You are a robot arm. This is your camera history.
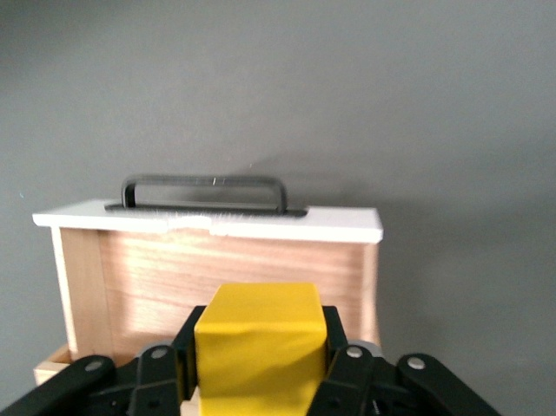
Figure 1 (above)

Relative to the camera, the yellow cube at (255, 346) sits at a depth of 12.1 cm.
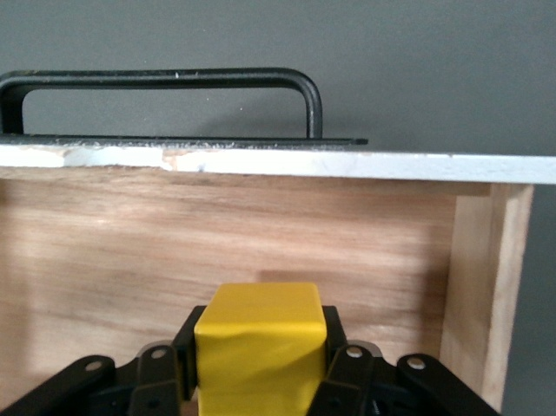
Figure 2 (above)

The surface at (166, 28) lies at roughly 28.5 cm from the camera.
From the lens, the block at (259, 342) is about 12.5 cm away.
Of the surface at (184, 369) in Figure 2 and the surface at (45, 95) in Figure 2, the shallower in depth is the surface at (184, 369) in Figure 2.
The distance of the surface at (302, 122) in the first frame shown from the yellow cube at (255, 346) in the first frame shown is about 34.7 cm.
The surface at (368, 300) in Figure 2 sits 20.9 cm from the camera.
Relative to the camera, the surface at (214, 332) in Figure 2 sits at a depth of 12.3 cm.
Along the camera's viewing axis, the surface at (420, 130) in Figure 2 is 28.1 cm out.
